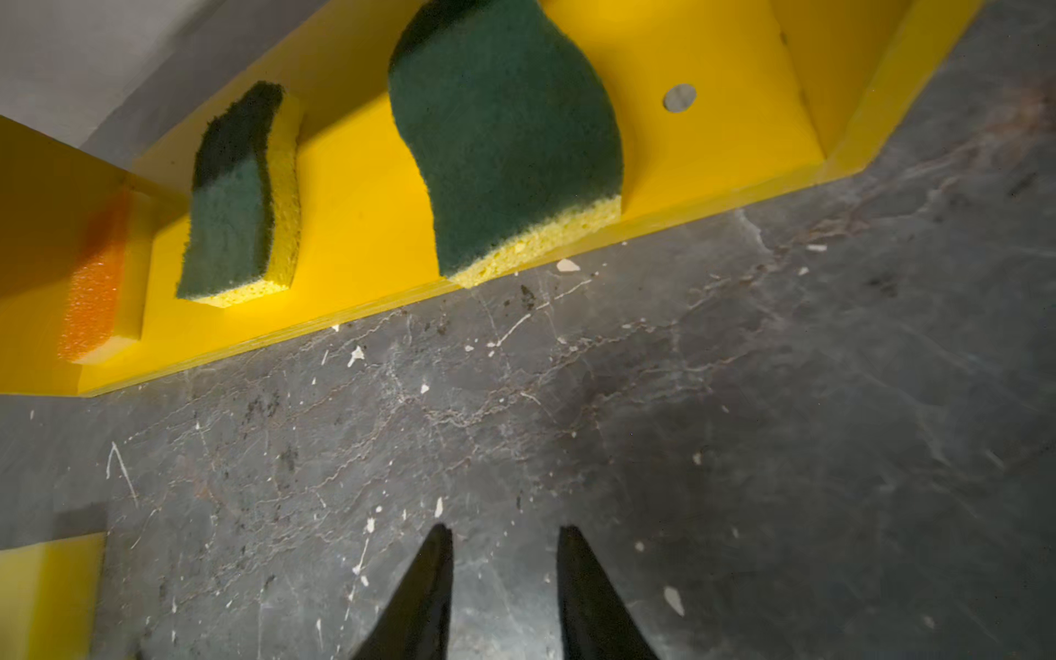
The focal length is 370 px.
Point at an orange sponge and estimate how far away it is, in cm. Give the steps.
Pixel: (108, 282)
Opposite edges: (95, 363), (126, 189)
Span in the image = sqrt((126 - 95)^2 + (363 - 189)^2) = 177 px
Physical span ≈ 12.6 cm
Distance from the camera = focal length * physical span / span in the image = 370 * 12.6 / 177 = 26.3 cm
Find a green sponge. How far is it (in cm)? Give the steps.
Pixel: (504, 115)
Opposite edges: (413, 154), (607, 96)
Span in the image = sqrt((607 - 413)^2 + (154 - 96)^2) = 202 px
Physical span ≈ 7.3 cm
Distance from the camera = focal length * physical span / span in the image = 370 * 7.3 / 202 = 13.4 cm
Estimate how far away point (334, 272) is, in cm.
18.4
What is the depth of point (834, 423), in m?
0.10
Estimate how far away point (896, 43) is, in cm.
7.1
